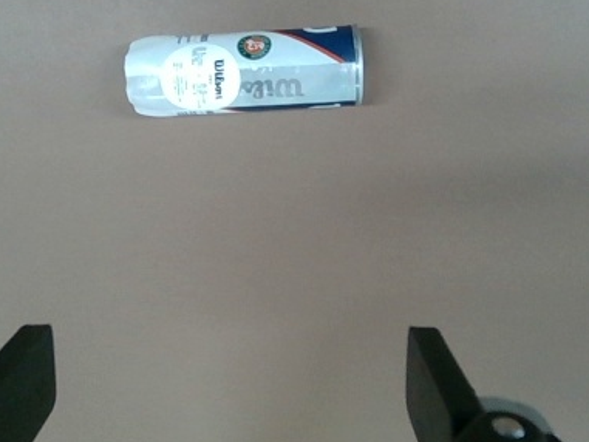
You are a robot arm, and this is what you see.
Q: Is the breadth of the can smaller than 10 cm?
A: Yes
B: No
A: A
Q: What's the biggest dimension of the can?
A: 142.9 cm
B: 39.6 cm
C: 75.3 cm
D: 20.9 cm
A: D
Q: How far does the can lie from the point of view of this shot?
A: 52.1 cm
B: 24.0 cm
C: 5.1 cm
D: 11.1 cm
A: A
